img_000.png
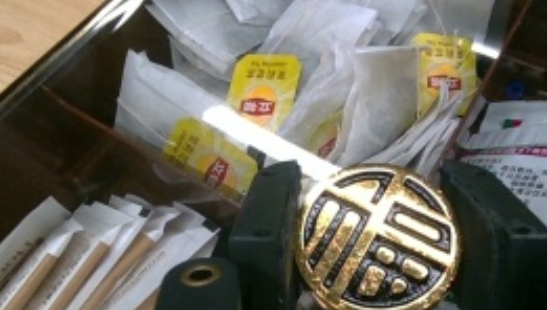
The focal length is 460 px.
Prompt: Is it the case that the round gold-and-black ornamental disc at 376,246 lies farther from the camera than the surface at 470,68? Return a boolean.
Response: false

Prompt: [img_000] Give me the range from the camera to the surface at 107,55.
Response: 17 centimeters

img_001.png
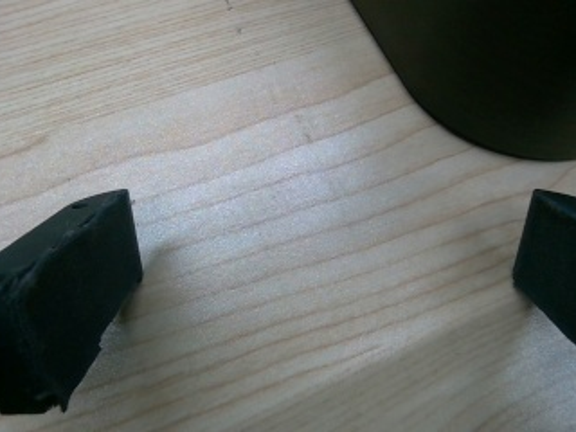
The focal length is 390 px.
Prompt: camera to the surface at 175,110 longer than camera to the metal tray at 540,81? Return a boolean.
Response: true

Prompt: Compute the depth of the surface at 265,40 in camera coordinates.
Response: 13 centimeters

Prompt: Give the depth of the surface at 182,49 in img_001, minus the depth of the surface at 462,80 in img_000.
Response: -2 centimeters

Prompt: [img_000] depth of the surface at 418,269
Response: 8 centimeters

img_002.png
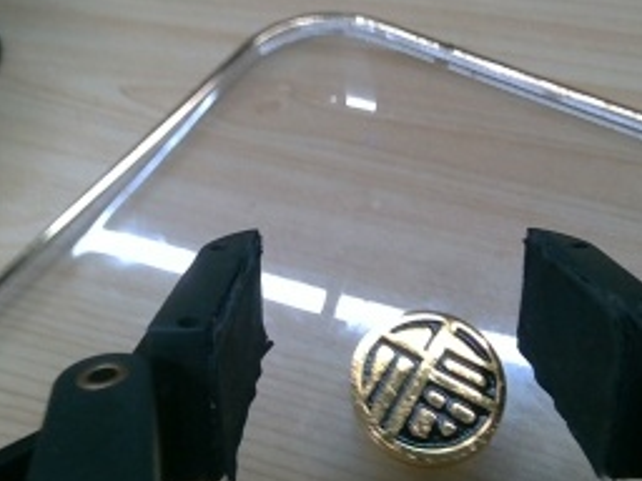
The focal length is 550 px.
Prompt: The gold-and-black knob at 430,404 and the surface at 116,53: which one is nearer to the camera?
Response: the gold-and-black knob at 430,404

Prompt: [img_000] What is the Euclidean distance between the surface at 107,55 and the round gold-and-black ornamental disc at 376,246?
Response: 13 centimeters

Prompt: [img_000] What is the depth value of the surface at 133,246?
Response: 15 centimeters

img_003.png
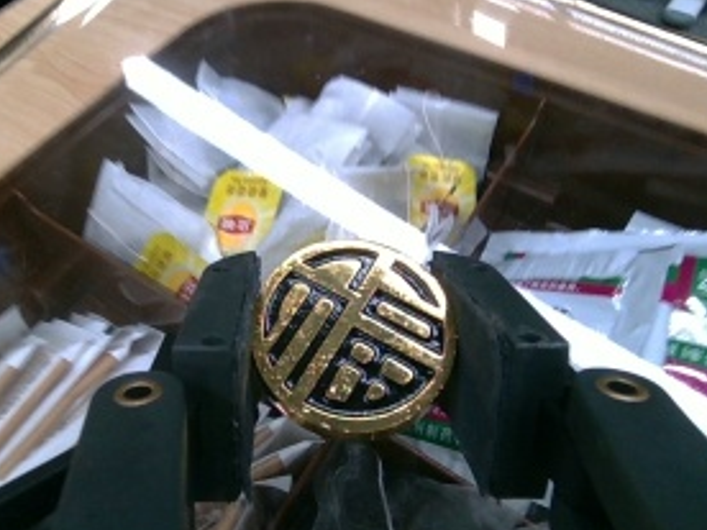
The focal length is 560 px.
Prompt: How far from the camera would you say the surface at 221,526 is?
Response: 12 centimeters

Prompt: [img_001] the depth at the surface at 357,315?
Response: 9 centimeters

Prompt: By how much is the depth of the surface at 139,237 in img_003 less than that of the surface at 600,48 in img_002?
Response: 3 centimeters

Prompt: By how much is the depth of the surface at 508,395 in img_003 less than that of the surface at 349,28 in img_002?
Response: 15 centimeters

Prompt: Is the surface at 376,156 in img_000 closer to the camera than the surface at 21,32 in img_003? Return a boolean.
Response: true

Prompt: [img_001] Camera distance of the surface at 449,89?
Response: 10 centimeters

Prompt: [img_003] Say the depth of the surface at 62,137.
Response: 17 centimeters

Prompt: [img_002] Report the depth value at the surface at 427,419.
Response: 12 centimeters

